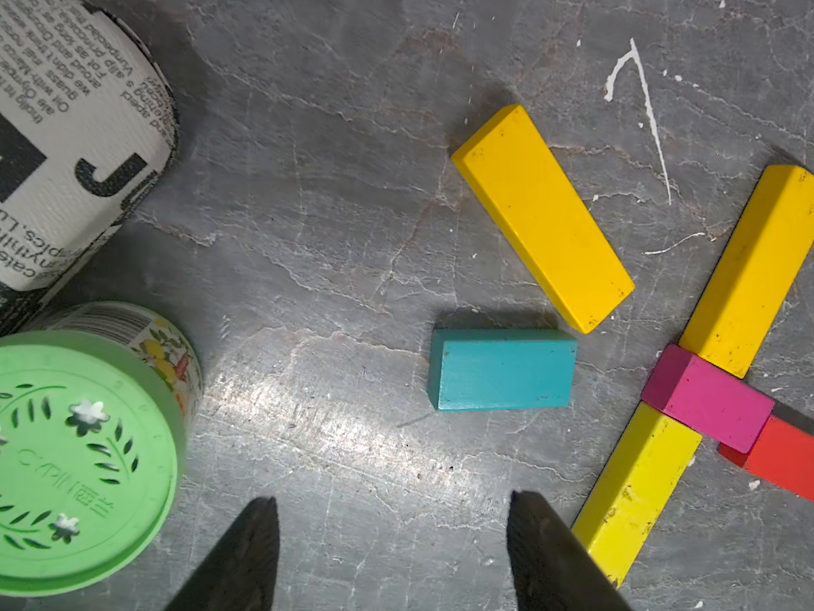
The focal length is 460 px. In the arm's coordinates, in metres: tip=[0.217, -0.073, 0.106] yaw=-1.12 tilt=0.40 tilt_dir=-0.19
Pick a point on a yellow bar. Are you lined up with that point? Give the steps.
Yellow bar: at (507, 162)
Going straight down, the gripper lands at: (337, 363)
Gap right in the picture: about 0.064 m
Gap up in the picture: about 0.076 m
Picture right, in the arm's axes = (cos(yaw), sin(yaw)) = (cos(-1.12), sin(-1.12)) = (0.436, -0.900)
Picture up, in the arm's axes = (-sin(yaw), cos(yaw)) = (0.900, 0.436)
Move = gap right * picture right + gap up * picture up = 0.064 * (0.436, -0.900) + 0.076 * (0.900, 0.436) = (0.096, -0.024) m
Target = tip + move = (0.217, -0.073) + (0.096, -0.024) = (0.313, -0.097) m
Distance to move = sqrt(0.096^2 + (-0.024)^2) = 0.099 m
Lined up (within 0.02 m)? 0.099 >= 0.02, so no
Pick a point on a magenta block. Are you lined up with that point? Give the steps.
Magenta block: at (692, 392)
Going straight down, the gripper lands at: (337, 363)
Gap right in the picture: about 0.162 m
Gap up in the picture: about -0.022 m
Picture right, in the arm's axes = (cos(yaw), sin(yaw)) = (cos(-1.12), sin(-1.12)) = (0.436, -0.900)
Picture up, in the arm's axes = (-sin(yaw), cos(yaw)) = (0.900, 0.436)
Move = gap right * picture right + gap up * picture up = 0.162 * (0.436, -0.900) + (-0.022) * (0.900, 0.436) = (0.051, -0.155) m
Target = tip + move = (0.217, -0.073) + (0.051, -0.155) = (0.268, -0.228) m
Distance to move = sqrt(0.051^2 + (-0.155)^2) = 0.163 m
Lined up (within 0.02 m)? 0.163 >= 0.02, so no
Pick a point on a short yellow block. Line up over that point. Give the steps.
Short yellow block: at (647, 463)
Going straight down, the gripper lands at: (337, 363)
Gap right in the picture: about 0.141 m
Gap up in the picture: about -0.053 m
Picture right, in the arm's axes = (cos(yaw), sin(yaw)) = (cos(-1.12), sin(-1.12)) = (0.436, -0.900)
Picture up, in the arm's axes = (-sin(yaw), cos(yaw)) = (0.900, 0.436)
Move = gap right * picture right + gap up * picture up = 0.141 * (0.436, -0.900) + (-0.053) * (0.900, 0.436) = (0.014, -0.150) m
Target = tip + move = (0.217, -0.073) + (0.014, -0.150) = (0.231, -0.223) m
Distance to move = sqrt(0.014^2 + (-0.150)^2) = 0.151 m
Already lined up (within 0.02 m)? 0.151 >= 0.02, so no
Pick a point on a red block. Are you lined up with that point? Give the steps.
Red block: at (787, 457)
Going straight down, the gripper lands at: (337, 363)
Gap right in the picture: about 0.225 m
Gap up in the picture: about -0.061 m
Picture right, in the arm's axes = (cos(yaw), sin(yaw)) = (cos(-1.12), sin(-1.12)) = (0.436, -0.900)
Picture up, in the arm's axes = (-sin(yaw), cos(yaw)) = (0.900, 0.436)
Move = gap right * picture right + gap up * picture up = 0.225 * (0.436, -0.900) + (-0.061) * (0.900, 0.436) = (0.043, -0.229) m
Target = tip + move = (0.217, -0.073) + (0.043, -0.229) = (0.260, -0.302) m
Distance to move = sqrt(0.043^2 + (-0.229)^2) = 0.233 m
Lined up (within 0.02 m)? 0.233 >= 0.02, so no
